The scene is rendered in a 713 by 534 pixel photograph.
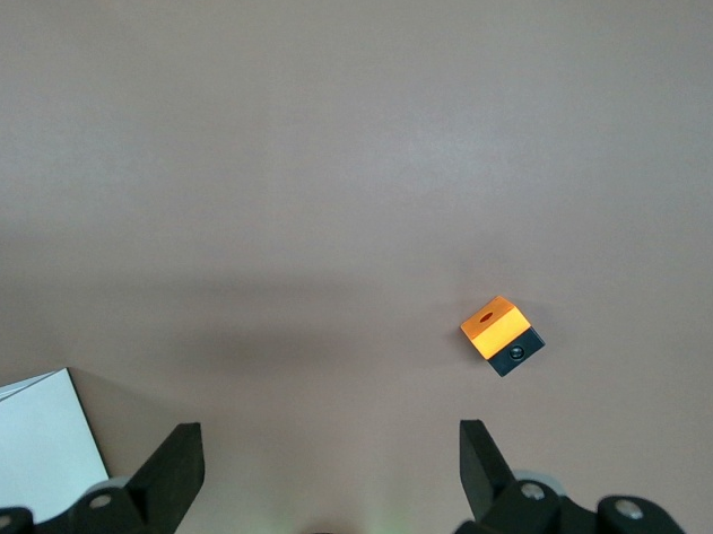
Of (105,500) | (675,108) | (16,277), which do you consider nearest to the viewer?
(105,500)

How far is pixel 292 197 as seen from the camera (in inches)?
23.83

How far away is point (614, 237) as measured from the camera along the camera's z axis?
0.595 m

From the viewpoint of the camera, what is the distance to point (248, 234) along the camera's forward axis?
0.615 metres

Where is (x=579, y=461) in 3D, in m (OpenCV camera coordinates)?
(0.332, 0.290, 0.642)

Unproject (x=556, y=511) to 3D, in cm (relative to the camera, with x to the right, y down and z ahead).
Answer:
(4.5, 5.6, 9.7)

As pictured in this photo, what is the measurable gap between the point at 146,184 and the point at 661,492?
0.879 meters

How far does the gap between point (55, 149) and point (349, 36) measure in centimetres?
43.4

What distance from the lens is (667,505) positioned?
0.647 meters

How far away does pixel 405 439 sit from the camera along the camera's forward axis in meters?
0.649

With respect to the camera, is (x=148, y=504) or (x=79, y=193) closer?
(x=148, y=504)

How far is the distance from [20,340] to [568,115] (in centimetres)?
84.3

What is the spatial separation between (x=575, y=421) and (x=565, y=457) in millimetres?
59

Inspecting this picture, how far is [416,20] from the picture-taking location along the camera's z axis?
567 millimetres

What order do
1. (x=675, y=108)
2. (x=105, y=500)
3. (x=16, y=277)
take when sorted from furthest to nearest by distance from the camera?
(x=16, y=277) > (x=675, y=108) > (x=105, y=500)

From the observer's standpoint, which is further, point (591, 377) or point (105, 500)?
point (591, 377)

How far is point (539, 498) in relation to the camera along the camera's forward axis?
0.100 m

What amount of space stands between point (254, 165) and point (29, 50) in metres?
0.338

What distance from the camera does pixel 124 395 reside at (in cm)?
65.4

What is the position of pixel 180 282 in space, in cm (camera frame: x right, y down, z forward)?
(-25.3, 2.3, 62.8)

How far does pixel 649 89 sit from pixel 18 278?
91.4cm

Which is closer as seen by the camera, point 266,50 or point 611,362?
point 266,50

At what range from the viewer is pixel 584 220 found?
0.593 metres
